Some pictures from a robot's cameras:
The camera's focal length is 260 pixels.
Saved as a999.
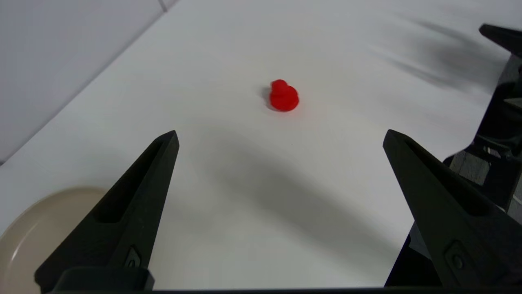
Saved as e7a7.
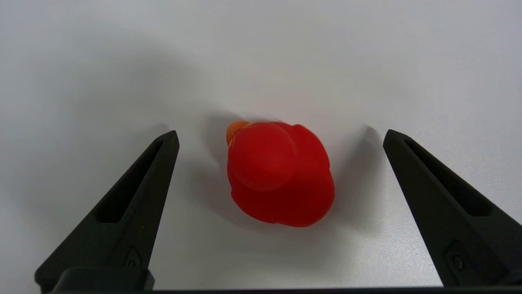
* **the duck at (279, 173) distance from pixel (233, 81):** 6.9 cm
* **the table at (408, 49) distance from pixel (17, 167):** 22.4 cm
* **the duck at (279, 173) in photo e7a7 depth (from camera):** 9.8 cm
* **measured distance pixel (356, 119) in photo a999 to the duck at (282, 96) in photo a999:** 12.1 cm
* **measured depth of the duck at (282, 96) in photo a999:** 40.7 cm
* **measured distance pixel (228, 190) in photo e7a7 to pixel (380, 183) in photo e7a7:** 7.7 cm
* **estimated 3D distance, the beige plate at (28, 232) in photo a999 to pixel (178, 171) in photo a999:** 22.2 cm
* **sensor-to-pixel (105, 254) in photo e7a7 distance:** 6.3 cm
